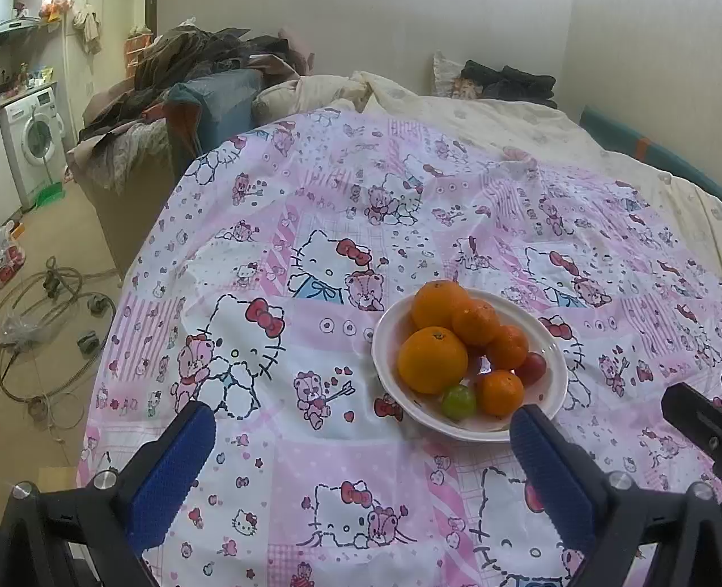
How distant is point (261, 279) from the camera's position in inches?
14.17

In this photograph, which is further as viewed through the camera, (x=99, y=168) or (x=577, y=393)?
(x=99, y=168)

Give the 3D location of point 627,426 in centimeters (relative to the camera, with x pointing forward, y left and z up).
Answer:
(27.2, -28.5, -13.9)

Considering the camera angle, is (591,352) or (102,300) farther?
(102,300)

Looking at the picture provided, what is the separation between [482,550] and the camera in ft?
0.624

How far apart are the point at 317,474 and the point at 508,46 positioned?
1.932 metres

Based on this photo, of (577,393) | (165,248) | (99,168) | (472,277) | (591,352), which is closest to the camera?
(577,393)

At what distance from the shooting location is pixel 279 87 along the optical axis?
0.774 m

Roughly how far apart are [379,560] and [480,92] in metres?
1.666

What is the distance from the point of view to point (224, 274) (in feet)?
1.180

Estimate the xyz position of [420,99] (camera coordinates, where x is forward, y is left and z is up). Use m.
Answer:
(0.908, -0.175, 0.573)

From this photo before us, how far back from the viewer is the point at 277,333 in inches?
12.45

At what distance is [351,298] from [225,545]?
271 millimetres

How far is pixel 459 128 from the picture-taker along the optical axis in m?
1.011

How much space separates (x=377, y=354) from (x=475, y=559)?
0.194 metres

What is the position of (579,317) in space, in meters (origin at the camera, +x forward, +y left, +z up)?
(0.382, -0.278, -0.029)

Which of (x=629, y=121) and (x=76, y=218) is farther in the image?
(x=76, y=218)

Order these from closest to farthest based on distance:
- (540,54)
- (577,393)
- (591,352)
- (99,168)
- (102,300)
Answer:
1. (577,393)
2. (591,352)
3. (99,168)
4. (102,300)
5. (540,54)

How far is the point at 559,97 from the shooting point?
1.421m

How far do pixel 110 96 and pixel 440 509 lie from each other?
3.808 feet

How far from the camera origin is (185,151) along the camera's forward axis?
448mm

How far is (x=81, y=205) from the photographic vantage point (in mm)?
1536

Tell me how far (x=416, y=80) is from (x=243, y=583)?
71.00 inches
